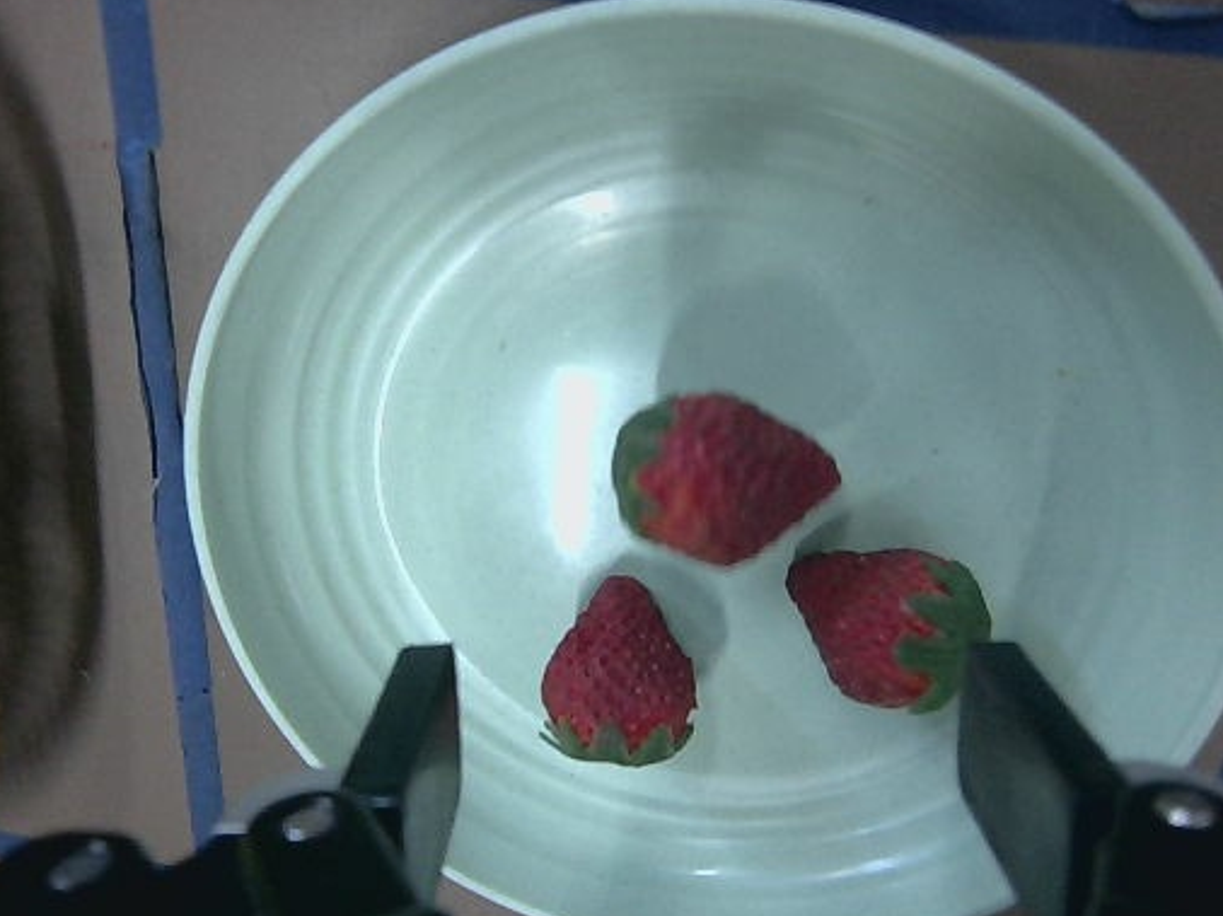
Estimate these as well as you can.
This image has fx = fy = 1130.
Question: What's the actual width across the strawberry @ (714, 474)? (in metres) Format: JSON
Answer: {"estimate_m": 0.036}

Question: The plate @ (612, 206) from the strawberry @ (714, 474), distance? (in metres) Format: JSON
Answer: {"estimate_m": 0.051}

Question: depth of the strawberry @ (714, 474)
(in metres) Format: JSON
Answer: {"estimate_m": 0.199}

